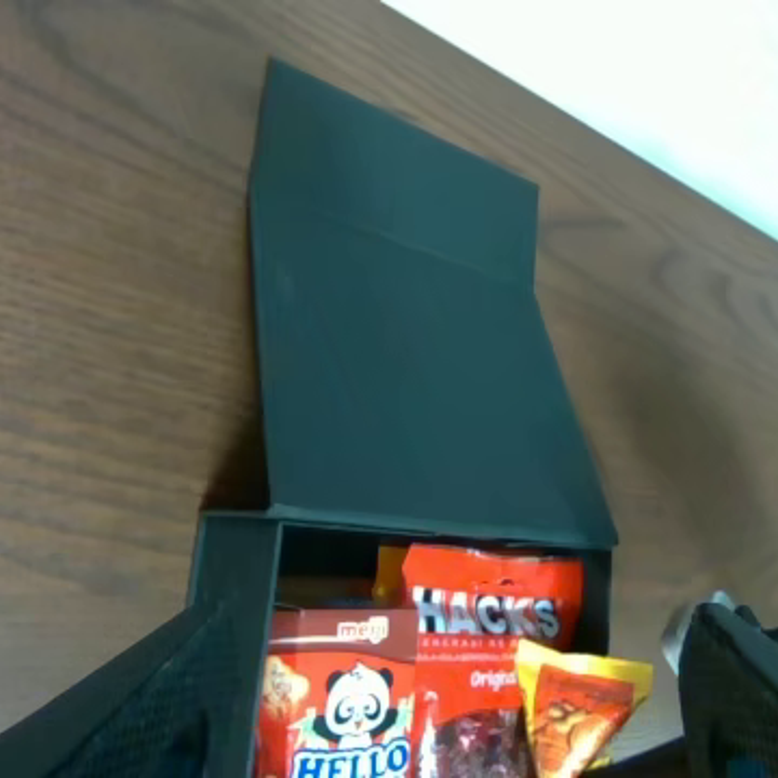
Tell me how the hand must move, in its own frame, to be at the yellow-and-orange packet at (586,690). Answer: Right by 2.5 inches / down by 7.9 inches / forward by 6.4 inches.
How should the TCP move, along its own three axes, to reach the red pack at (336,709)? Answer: Left by 1.8 inches / down by 6.2 inches / forward by 4.6 inches.
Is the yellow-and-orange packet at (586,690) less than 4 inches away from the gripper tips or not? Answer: Nope.
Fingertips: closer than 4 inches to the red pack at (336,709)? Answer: Nope.
